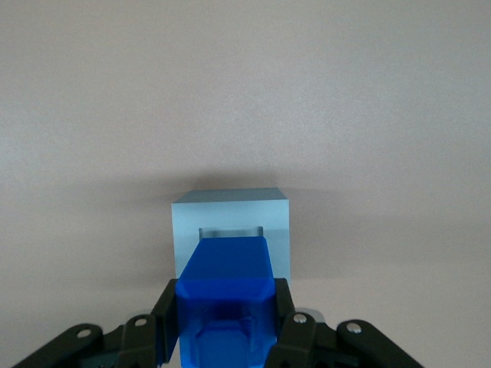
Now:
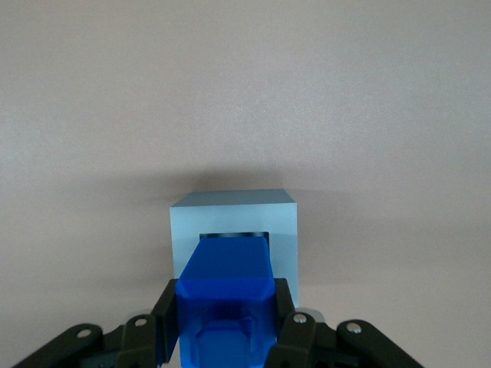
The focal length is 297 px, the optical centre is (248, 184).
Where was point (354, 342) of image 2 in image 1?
on the gripper
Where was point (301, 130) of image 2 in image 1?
[295, 133]
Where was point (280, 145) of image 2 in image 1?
[274, 146]
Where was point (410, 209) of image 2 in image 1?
[396, 207]
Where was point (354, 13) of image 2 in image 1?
[343, 23]
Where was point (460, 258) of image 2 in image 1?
[444, 253]
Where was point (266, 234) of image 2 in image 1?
[261, 229]
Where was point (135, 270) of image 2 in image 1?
[137, 264]
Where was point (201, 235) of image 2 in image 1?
[201, 232]
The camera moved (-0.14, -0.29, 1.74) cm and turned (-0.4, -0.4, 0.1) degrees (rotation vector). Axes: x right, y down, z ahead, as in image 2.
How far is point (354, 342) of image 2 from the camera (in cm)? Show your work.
In image 1: it moves with the camera, so can't triangulate
Depth ≈ 9.2 cm
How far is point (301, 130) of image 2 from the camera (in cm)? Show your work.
In image 1: (295, 133)
Lens distortion: small
With the camera's turn undone = (295, 133) rotated by (0.4, 0.4, -0.1) degrees = (297, 131)
Parallax in x = 297 - 301 = -4 px, too small to triangulate
Depth ≈ 28.0 cm
